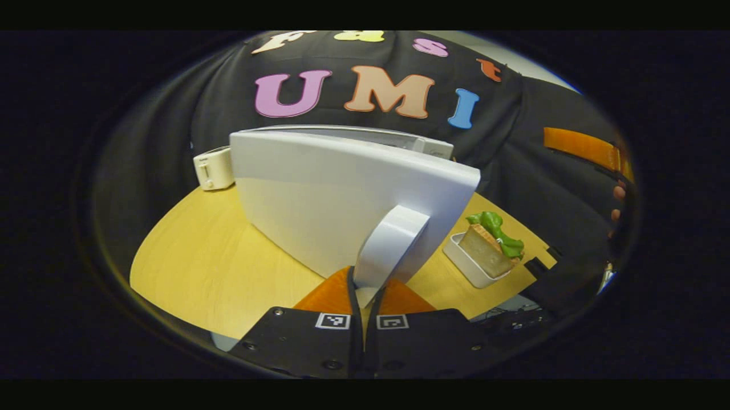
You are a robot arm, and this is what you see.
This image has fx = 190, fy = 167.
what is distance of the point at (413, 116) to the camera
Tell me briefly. The depth is 65.2 centimetres.
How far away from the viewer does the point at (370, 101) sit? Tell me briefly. Roughly 60.0 centimetres from the viewpoint.
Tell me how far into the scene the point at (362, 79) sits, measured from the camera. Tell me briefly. The point at (362, 79) sits about 53.0 centimetres away.
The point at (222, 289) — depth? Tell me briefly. About 18.3 centimetres.
